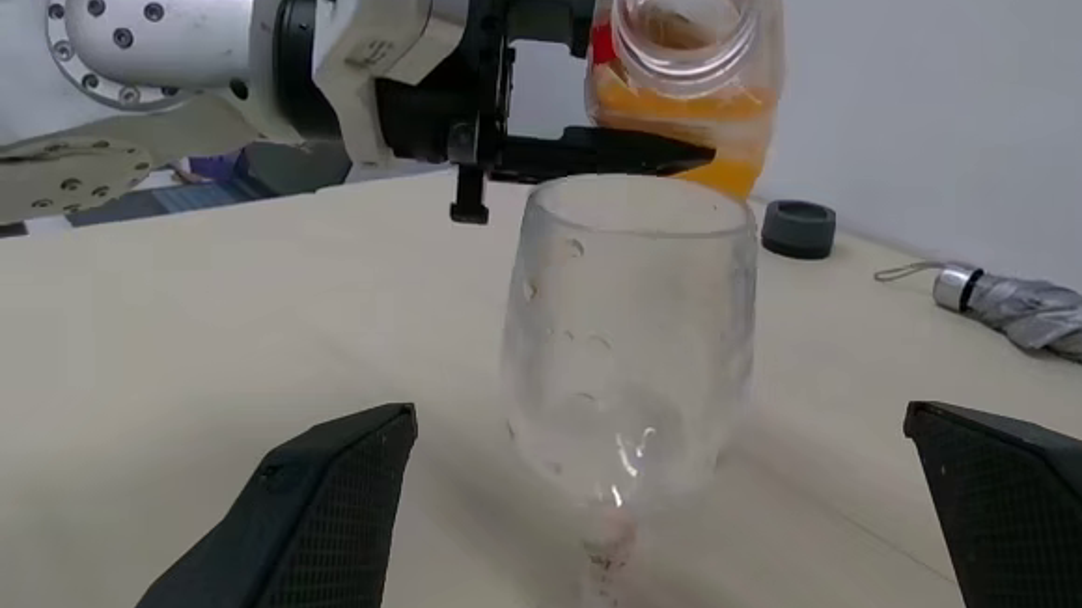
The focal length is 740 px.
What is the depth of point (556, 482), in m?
0.20
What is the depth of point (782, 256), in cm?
66.6
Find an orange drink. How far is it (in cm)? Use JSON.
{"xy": [679, 112], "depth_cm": 22.6}
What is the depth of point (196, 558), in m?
0.06
